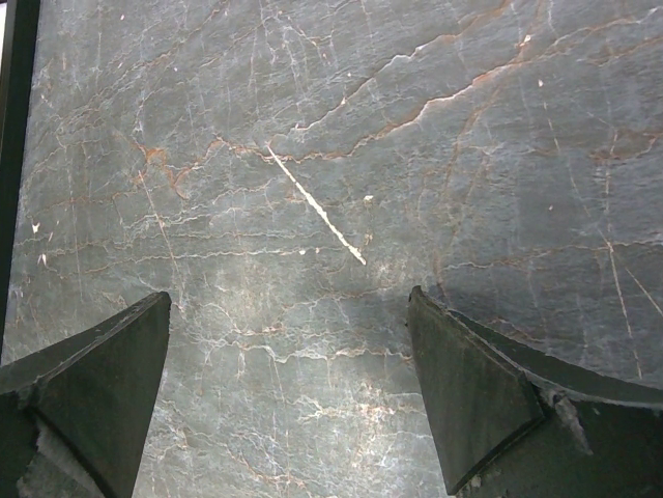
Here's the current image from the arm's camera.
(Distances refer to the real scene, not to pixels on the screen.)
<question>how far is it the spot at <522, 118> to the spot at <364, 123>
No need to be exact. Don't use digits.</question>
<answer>Five centimetres.</answer>
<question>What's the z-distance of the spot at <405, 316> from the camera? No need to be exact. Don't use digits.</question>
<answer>Sixteen centimetres.</answer>
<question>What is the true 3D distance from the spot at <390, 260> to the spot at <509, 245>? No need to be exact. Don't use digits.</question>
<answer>Four centimetres.</answer>
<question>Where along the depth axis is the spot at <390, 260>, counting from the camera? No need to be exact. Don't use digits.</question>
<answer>Sixteen centimetres.</answer>
